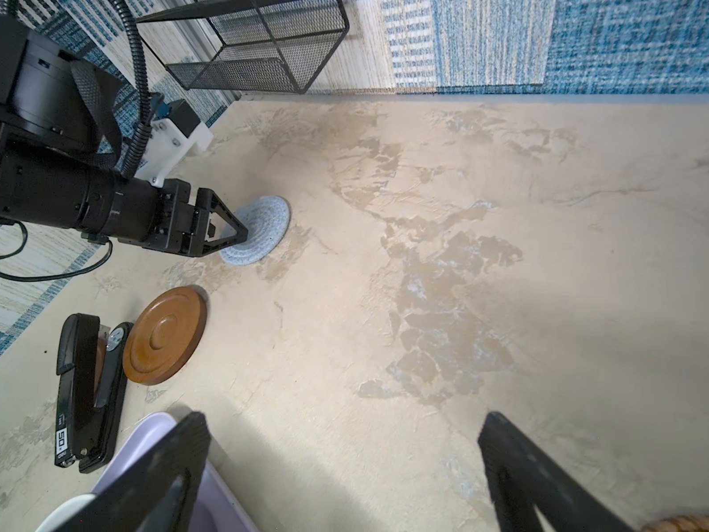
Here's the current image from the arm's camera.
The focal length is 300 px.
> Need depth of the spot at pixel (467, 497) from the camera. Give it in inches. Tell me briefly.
Maybe 7.4 inches.
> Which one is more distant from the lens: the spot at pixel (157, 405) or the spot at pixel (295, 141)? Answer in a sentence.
The spot at pixel (295, 141) is more distant.
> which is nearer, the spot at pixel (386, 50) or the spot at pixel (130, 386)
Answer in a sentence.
It looks like the spot at pixel (130, 386) is nearer.
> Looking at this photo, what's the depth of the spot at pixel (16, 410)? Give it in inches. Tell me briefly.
About 15.1 inches from the camera.
